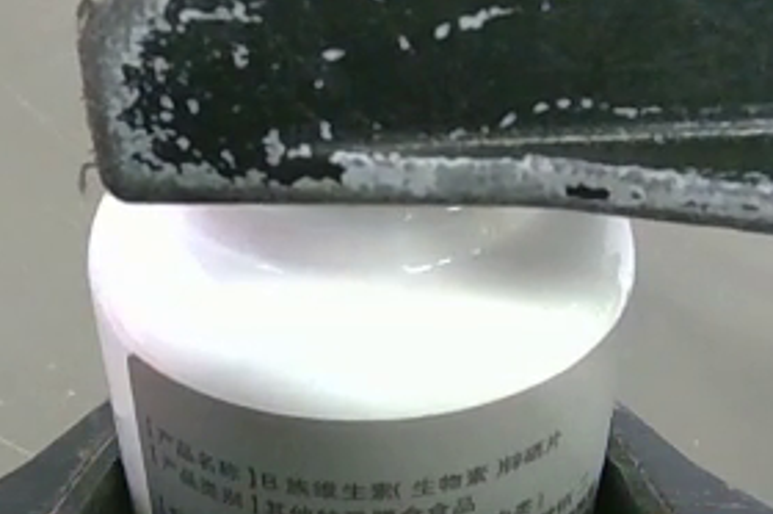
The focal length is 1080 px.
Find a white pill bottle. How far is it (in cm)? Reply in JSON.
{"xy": [365, 393], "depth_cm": 8.7}
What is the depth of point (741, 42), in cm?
6.3
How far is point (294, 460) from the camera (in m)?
0.09
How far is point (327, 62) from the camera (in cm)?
6.5
